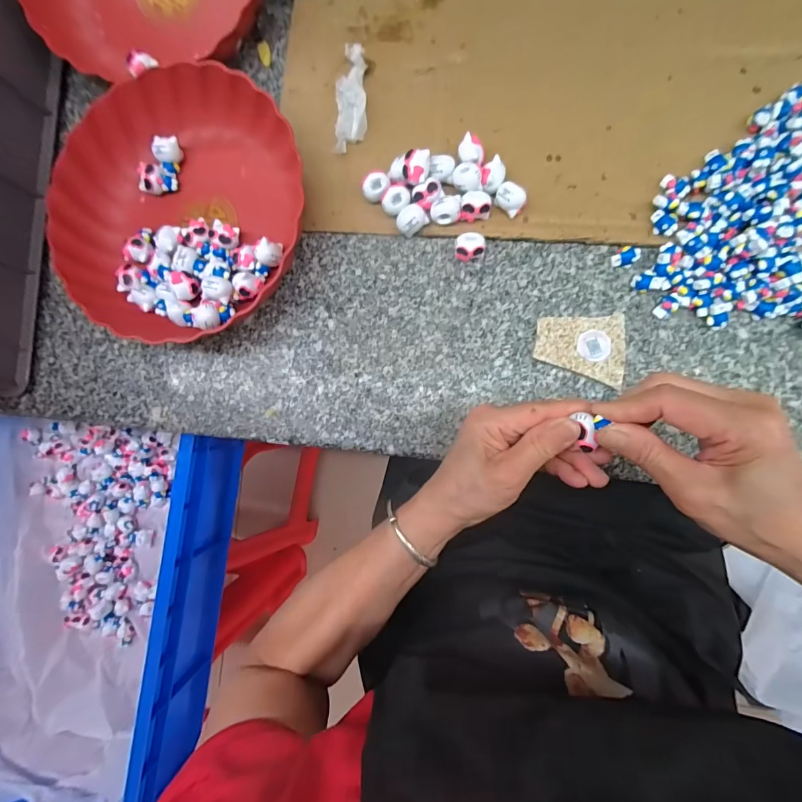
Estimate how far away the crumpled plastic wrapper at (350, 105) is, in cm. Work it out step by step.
Edge pixels: (345, 45), (345, 153)
Actual size ≈ 10.0 cm
Size in the image = 153 − 45 = 108 px
Focal length ≈ 390 px
Depth = focal length × actual size ÷ size in the image = 390 × 10.0 ÷ 108 = 36.1 cm
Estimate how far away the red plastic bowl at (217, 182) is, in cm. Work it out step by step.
Edge pixels: (179, 63), (178, 342)
Actual size ≈ 26.2 cm
Size in the image = √((179 − 178)² + (342 − 63)²) = 279 px
Depth = focal length × actual size ÷ size in the image = 390 × 26.2 ÷ 279 = 36.6 cm
